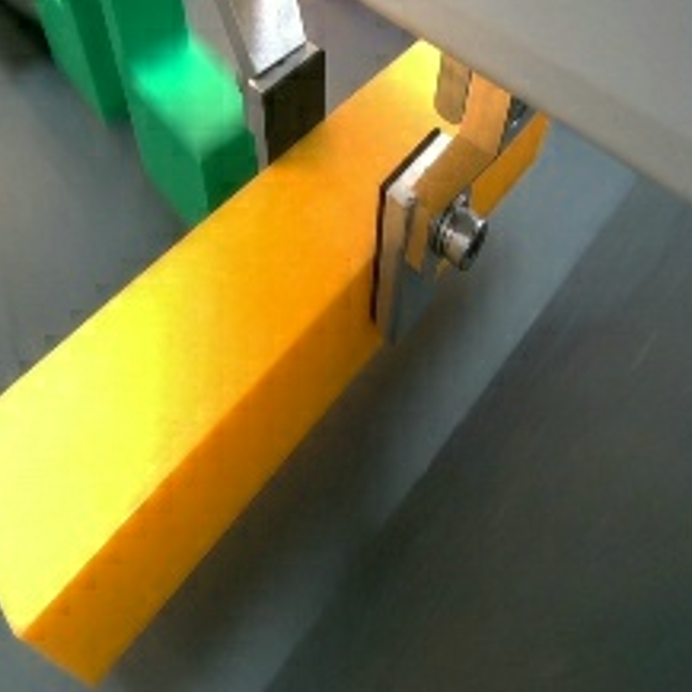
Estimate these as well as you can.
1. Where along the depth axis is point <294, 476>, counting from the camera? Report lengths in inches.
The depth is 6.7 inches.
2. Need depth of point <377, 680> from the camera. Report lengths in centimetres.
Somewhere near 11.3 centimetres.
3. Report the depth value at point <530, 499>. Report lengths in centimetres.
About 12.8 centimetres.
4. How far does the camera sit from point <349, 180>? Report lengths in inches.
Maybe 5.1 inches.
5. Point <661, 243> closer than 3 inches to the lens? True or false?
false
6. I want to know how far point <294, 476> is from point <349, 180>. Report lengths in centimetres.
8.0 centimetres
